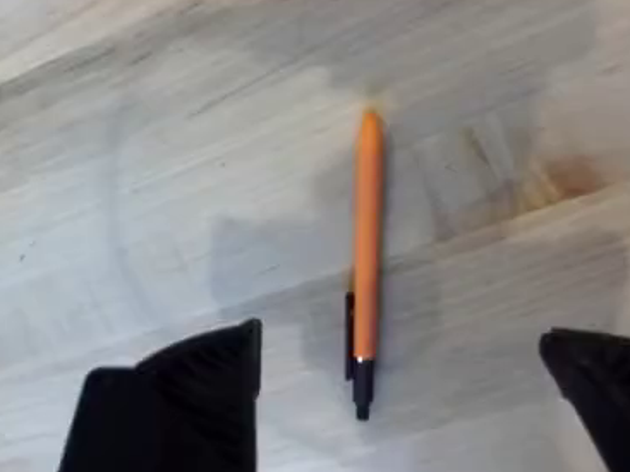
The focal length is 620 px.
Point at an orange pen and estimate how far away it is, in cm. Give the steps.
Pixel: (363, 297)
Edges: (358, 417), (371, 110)
Apparent size = sqrt((371 - 358)^2 + (417 - 110)^2) = 307 px
Real size ≈ 14.6 cm
Depth = focal length * real size / apparent size = 620 * 14.6 / 307 = 29.5 cm
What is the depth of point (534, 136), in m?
0.273
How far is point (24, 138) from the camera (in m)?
0.309
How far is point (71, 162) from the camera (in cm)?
30.7
